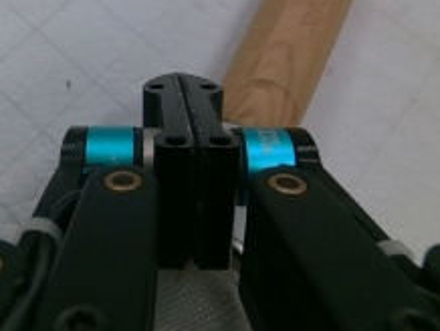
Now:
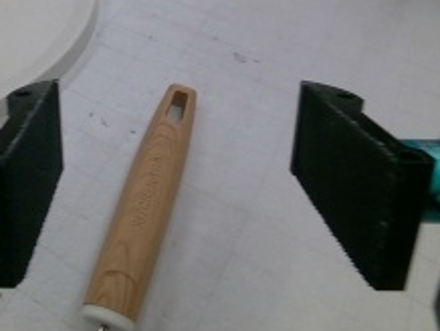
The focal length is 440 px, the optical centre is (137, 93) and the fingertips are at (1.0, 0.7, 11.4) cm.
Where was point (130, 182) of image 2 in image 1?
out of view
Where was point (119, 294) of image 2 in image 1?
[273, 115]
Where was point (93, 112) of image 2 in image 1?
out of view
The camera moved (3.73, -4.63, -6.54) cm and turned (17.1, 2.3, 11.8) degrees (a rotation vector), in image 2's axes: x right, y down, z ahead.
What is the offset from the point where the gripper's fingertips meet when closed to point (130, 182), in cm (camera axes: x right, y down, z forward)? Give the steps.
Same point in image 1: out of view, so can't triangulate
Depth ≈ 19.6 cm
Right of the camera = (x - centre x) * depth / focal length = (130 - 137) * 19.6 / 440 = -0.3 cm
Down from the camera = (y - centre y) * depth / focal length = (182 - 93) * 19.6 / 440 = 4.0 cm
Offset = (right, down, depth) - fingertips = (-0.3, 4.0, 19.6) - (1.0, 0.7, 11.4) = (-1.3, 3.3, 8.2) cm
Between the fingers? no
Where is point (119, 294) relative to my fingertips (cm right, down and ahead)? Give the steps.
Same point in image 1: (273, 115)
Lens distortion: small
With the camera's turn undone = (273, 115) rotated by (-17.1, -2.3, -11.8) degrees = (276, 222)
Parallax in x = 276 - 119 = 157 px
Pixels from centre = 276 - 137 = 139 px
Depth = (focal length * move right - pixels from centre * move ahead) / parallax = (440 * 3.73 - 139 * (-6.54)) / 157 = (1641.2 - (-909.06)) / 157 = 2550.26 / 157 = 16.2 cm
Right of the camera = (x - centre x) * depth / focal length = (119 - 137) * 16.2 / 440 = -0.7 cm
Down from the camera = (y - centre y) * depth / focal length = (294 - 93) * 16.2 / 440 = 7.4 cm
Offset = (right, down, depth) - fingertips = (-0.7, 7.4, 16.2) - (1.0, 0.7, 11.4) = (-1.7, 6.7, 4.8) cm
Between the fingers? no
